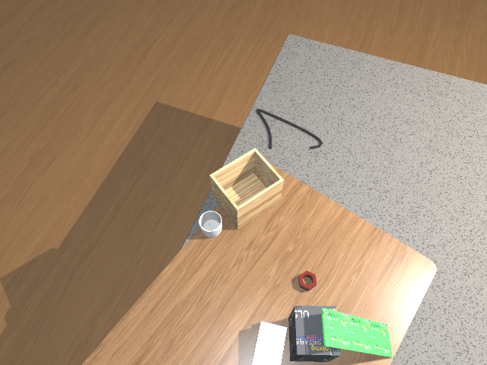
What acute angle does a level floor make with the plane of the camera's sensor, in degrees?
30°
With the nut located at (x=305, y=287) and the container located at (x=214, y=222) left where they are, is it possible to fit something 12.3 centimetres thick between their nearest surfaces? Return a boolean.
true
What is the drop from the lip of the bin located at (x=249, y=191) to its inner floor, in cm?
9.0 centimetres
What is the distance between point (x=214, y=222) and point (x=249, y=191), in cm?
10.7 centimetres
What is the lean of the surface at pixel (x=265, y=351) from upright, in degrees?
90°
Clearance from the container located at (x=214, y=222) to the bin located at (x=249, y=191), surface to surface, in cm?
2.0 centimetres
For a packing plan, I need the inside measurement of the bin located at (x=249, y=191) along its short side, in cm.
8.6 centimetres
